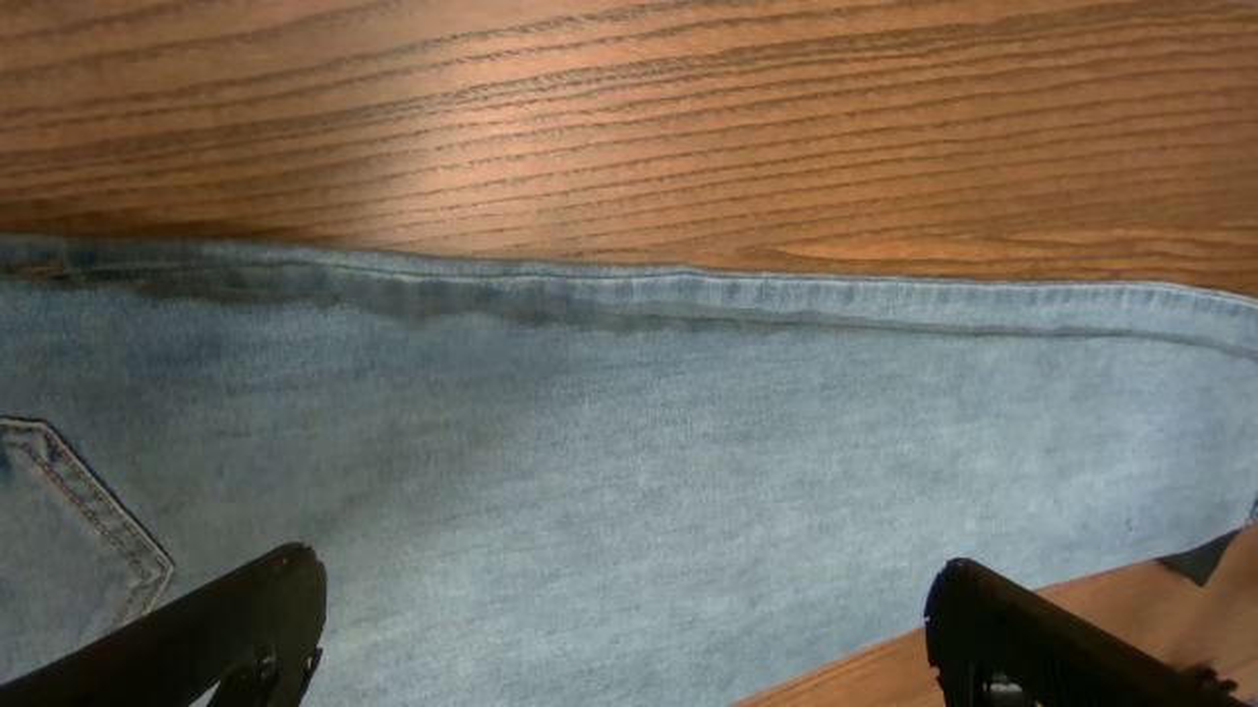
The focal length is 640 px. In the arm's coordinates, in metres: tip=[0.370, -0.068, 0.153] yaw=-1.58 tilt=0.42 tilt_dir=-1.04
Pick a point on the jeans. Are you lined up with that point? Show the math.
Jeans: pixel (629, 472)
Where the gripper would land: (474, 348)
Gap right in the image: about 0.065 m
Gap up in the image: about -0.060 m
Image right, in the arm's axes = (cos(yaw), sin(yaw)) = (cos(-1.58), sin(-1.58)) = (-0.009, -1.000)
Image up, in the arm's axes = (-sin(yaw), cos(yaw)) = (1.000, -0.009)
Move = gap right * image right + gap up * image up = 0.065 * (-0.009, -1.000) + (-0.060) * (1.000, -0.009) = (-0.061, -0.064) m
Target = tip + move = (0.370, -0.068) + (-0.061, -0.064) = (0.309, -0.132) m
Distance to move = sqrt((-0.061)^2 + (-0.064)^2) = 0.088 m
Lined up (within 0.02 m)? 0.088 >= 0.02, so no
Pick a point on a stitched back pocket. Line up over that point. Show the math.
Stitched back pocket: pixel (81, 513)
Where the gripper would land: (474, 348)
Gap right in the image: about -0.130 m
Gap up in the image: about -0.046 m
Image right, in the arm's axes = (cos(yaw), sin(yaw)) = (cos(-1.58), sin(-1.58)) = (-0.009, -1.000)
Image up, in the arm's axes = (-sin(yaw), cos(yaw)) = (1.000, -0.009)
Move = gap right * image right + gap up * image up = -0.130 * (-0.009, -1.000) + (-0.046) * (1.000, -0.009) = (-0.045, 0.130) m
Target = tip + move = (0.370, -0.068) + (-0.045, 0.130) = (0.325, 0.062) m
Distance to move = sqrt((-0.045)^2 + 0.130^2) = 0.138 m
Lined up to begin with (within 0.02 m)? 0.138 >= 0.02, so no
